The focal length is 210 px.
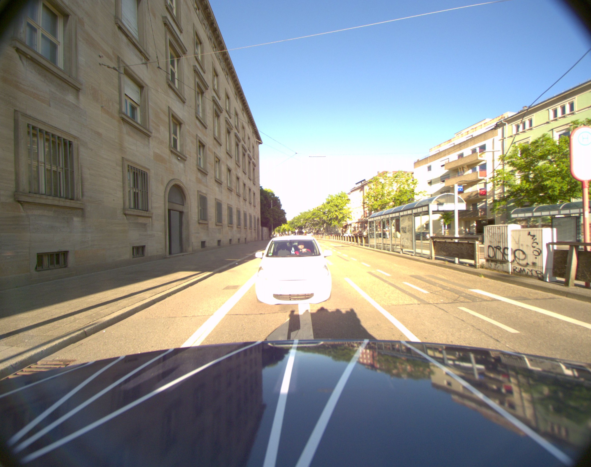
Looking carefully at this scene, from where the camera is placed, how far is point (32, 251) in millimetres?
5838

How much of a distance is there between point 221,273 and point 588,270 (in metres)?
10.8

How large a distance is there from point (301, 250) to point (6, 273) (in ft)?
25.0

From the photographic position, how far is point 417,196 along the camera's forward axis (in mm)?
42505

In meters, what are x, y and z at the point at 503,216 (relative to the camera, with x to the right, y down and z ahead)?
(28.15, -2.57, 28.32)

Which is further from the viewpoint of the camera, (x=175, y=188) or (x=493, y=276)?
(x=175, y=188)

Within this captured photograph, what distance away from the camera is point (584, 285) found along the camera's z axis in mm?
4490

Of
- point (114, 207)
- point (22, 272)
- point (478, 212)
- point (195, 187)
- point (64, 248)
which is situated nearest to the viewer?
point (22, 272)

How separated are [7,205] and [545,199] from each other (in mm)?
35322

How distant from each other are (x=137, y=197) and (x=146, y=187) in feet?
2.24

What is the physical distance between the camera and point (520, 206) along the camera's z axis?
2475 centimetres

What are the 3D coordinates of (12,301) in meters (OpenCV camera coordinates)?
(-6.71, 1.54, 4.90)

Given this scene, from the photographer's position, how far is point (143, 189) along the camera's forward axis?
10144 mm

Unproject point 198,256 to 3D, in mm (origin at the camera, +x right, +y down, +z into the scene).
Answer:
(-6717, 1388, 14198)

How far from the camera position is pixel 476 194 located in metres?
30.2

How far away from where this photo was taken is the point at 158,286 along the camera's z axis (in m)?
6.59

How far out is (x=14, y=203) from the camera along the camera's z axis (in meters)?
5.41

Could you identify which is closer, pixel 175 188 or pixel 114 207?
pixel 114 207

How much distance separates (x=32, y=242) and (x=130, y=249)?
11.7 ft

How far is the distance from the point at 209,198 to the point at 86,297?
13.4 m

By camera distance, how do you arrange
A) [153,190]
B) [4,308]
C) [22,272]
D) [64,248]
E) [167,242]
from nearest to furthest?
[4,308] → [22,272] → [64,248] → [153,190] → [167,242]

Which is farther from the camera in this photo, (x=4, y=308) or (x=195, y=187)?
(x=195, y=187)

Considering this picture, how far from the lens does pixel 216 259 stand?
12976 millimetres
